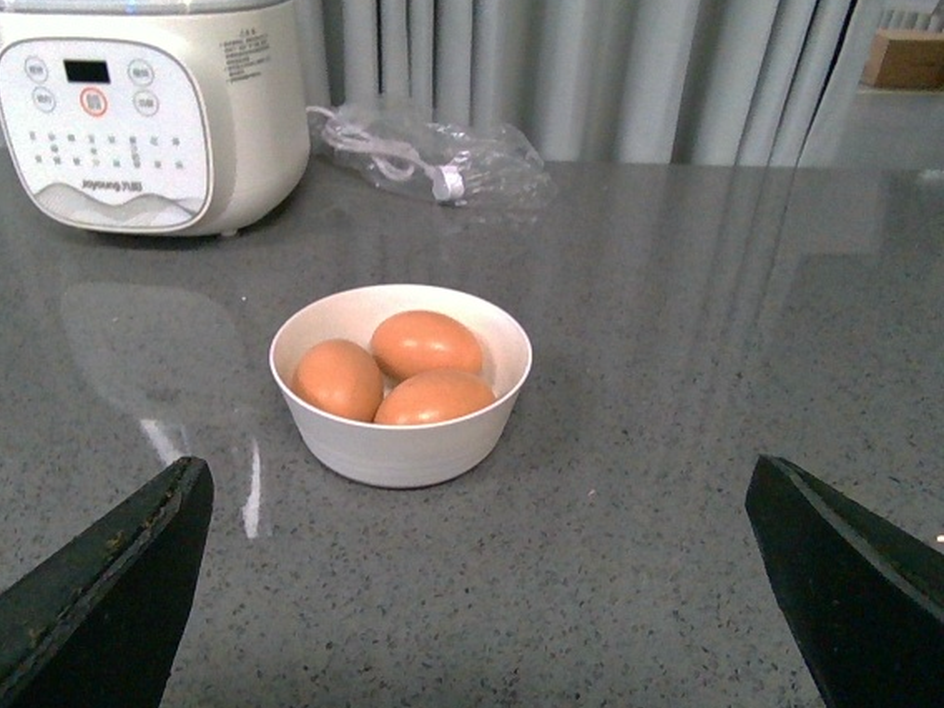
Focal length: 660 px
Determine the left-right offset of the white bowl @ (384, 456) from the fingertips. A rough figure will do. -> Left: 2 cm
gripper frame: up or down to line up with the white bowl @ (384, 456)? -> Down
